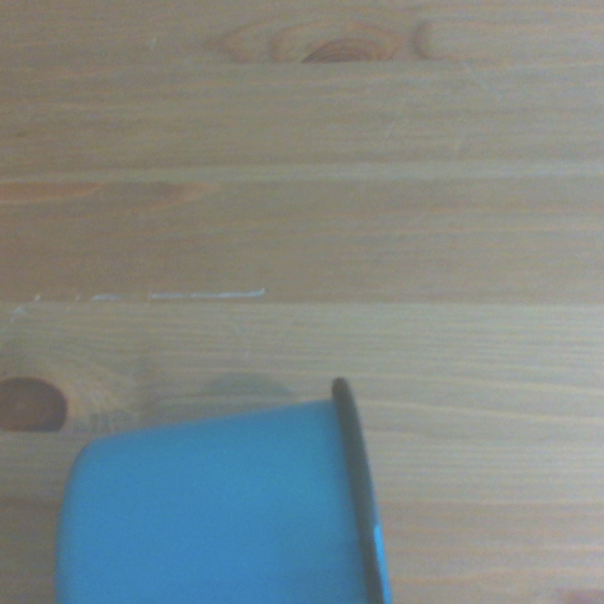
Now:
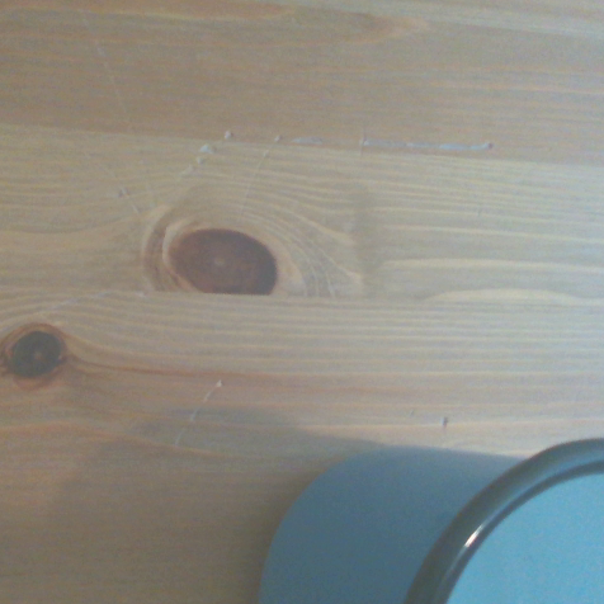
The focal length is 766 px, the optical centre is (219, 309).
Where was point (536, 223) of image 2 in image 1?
[308, 360]
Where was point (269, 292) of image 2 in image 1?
[59, 429]
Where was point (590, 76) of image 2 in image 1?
[377, 217]
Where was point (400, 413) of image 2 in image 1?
hidden
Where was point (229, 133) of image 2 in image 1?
[37, 296]
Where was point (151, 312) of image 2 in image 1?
out of view
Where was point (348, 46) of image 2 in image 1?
[145, 213]
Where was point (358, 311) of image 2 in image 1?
hidden
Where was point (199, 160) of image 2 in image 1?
[12, 320]
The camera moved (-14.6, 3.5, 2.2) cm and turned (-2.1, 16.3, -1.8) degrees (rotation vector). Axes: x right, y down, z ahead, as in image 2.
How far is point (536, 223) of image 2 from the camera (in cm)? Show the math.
Same point in image 1: (308, 360)
Lens distortion: small
Corrected for the turn = (308, 360) rotated by (2.1, -16.3, 1.8) degrees = (87, 331)
Parallax in x = 87 - 536 = -449 px
Pixels from centre = 87 - 219 = -132 px
Depth = (focal length * move right - pixels from centre * move ahead) / parallax = (766 * (-14.6) - (-132) * 2.2) / (-449) = (-11183.6 - (-290.4)) / (-449) = -10893.2 / (-449) = 24.3 cm
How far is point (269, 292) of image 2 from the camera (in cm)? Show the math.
Same point in image 1: (59, 429)
Lens distortion: small
Corrected for the turn = (59, 429) rotated by (2.1, -16.3, 1.8) degrees = (-192, 402)
Parallax in x = -192 - 269 = -461 px
Pixels from centre = -192 - 219 = -411 px
Depth = (focal length * move right - pixels from centre * move ahead) / parallax = (766 * (-14.6) - (-411) * 2.2) / (-461) = (-11183.6 - (-904.2)) / (-461) = -10279.4 / (-461) = 22.3 cm
